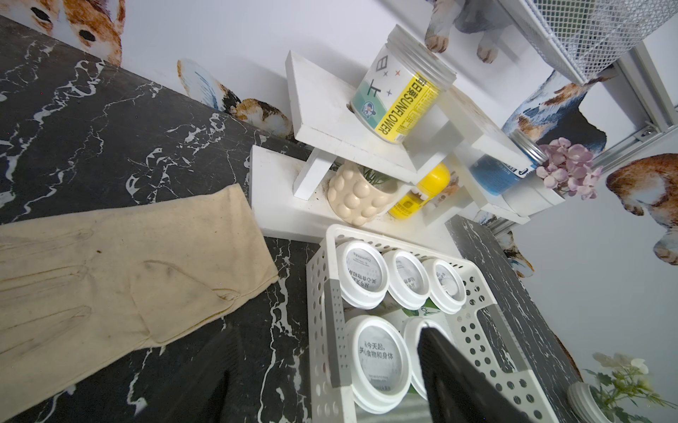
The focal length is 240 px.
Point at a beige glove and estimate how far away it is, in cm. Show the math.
Location: (109, 274)
Endpoints: (76, 213), (141, 348)
Span in the image = sqrt((141 - 76)^2 + (348 - 213)^2) = 150 px
Real span ≈ 12.6 cm
Depth = focal length * real span / span in the image = 240 * 12.6 / 150 = 20.2 cm
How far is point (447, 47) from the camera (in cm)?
40.2
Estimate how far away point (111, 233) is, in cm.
20.9
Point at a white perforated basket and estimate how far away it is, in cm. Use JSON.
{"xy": [326, 293], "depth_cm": 23.4}
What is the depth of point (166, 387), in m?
0.07
